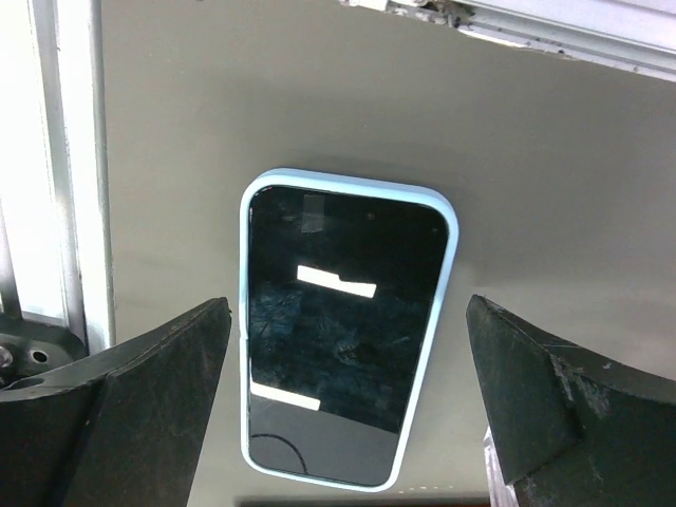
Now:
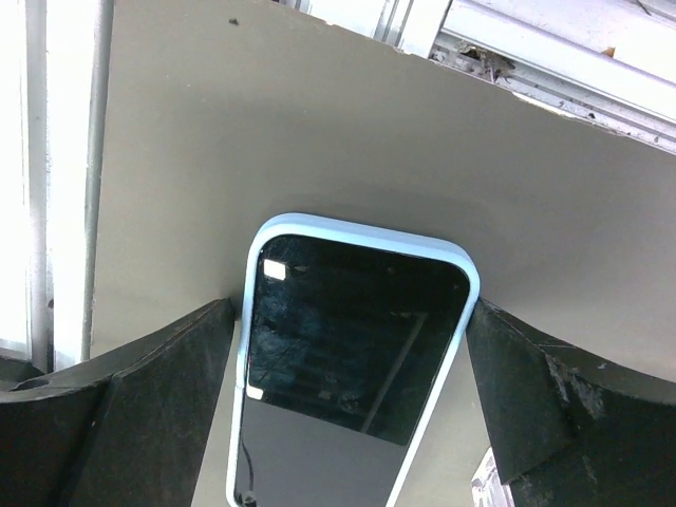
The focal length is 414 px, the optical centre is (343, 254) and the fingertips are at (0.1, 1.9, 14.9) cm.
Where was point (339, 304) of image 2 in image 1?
[326, 253]
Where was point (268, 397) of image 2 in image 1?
[270, 349]
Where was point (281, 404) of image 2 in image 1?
[282, 355]
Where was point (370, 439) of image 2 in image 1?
[369, 393]
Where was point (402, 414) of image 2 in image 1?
[399, 364]
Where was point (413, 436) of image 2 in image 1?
[411, 388]
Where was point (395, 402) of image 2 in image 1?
[390, 352]
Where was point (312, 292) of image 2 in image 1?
[300, 241]
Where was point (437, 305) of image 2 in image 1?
[419, 251]
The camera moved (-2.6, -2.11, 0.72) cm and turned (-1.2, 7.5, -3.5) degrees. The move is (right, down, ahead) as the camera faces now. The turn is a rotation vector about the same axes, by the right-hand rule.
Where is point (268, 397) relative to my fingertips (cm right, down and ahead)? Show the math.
Same point in image 1: (270, 349)
Lens distortion: small
Corrected for the turn = (270, 349) rotated by (1.2, -7.5, 3.5) degrees = (207, 336)
Shift in x = 207 − 268 = -61 px
Pixels from centre = 207 − 343 = -136 px
Depth = (focal length × move right − pixels from centre × move ahead) / shift = (414 × (-2.6) − (-136) × 0.72) / (-61) = (-1076.4 − (-97.92)) / (-61) = -978.48 / (-61) = 16.0 cm
Right of the camera = (x − centre x) × depth / focal length = (268 − 343) × 16.0 / 414 = -2.9 cm
Down from the camera = (y − centre y) × depth / focal length = (397 − 254) × 16.0 / 414 = 5.5 cm
Offset = (right, down, depth) − fingertips = (-2.9, 5.5, 16.0) − (0.1, 1.9, 14.9) = (-3.0, 3.6, 1.1) cm
Between the fingers? no
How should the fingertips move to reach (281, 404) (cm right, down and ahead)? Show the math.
Same point in image 1: (282, 355)
Lens distortion: small
Corrected for the turn = (282, 355) rotated by (1.2, -7.5, 3.5) degrees = (220, 343)
Shift in x = 220 − 281 = -61 px
Pixels from centre = 220 − 343 = -123 px
Depth = (focal length × move right − pixels from centre × move ahead) / shift = (414 × (-2.6) − (-123) × 0.72) / (-61) = (-1076.4 − (-88.56)) / (-61) = -987.84 / (-61) = 16.2 cm
Right of the camera = (x − centre x) × depth / focal length = (281 − 343) × 16.2 / 414 = -2.4 cm
Down from the camera = (y − centre y) × depth / focal length = (404 − 254) × 16.2 / 414 = 5.9 cm
Offset = (right, down, depth) − fingertips = (-2.4, 5.9, 16.2) − (0.1, 1.9, 14.9) = (-2.5, 4.0, 1.3) cm
Between the fingers? no
